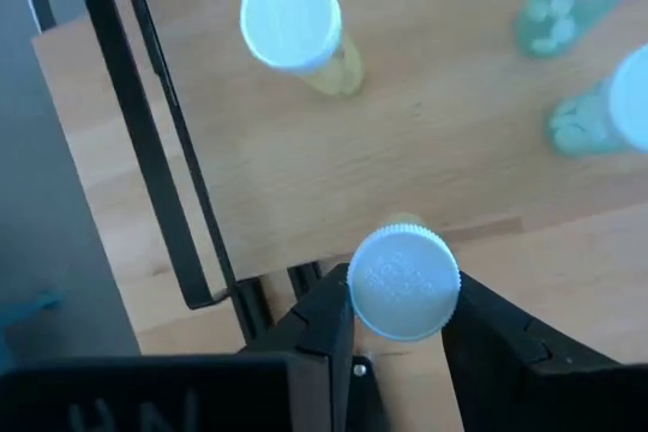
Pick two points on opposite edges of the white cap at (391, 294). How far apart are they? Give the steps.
Real size ≈ 2.6 cm
Opposite edges: (363, 323), (444, 242)
Size in the image = sqrt((444 - 363)^2 + (323 - 242)^2) = 115 px
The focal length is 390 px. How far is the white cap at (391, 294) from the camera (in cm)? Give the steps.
Distance from the camera = focal length * real size / size in the image = 390 * 2.6 / 115 = 8.8 cm
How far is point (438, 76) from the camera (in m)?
0.141
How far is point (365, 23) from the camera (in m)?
0.142
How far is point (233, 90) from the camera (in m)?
0.149
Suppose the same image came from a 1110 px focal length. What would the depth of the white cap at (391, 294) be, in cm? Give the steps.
Distance from the camera = focal length * real size / size in the image = 1110 * 2.6 / 115 = 25.1 cm
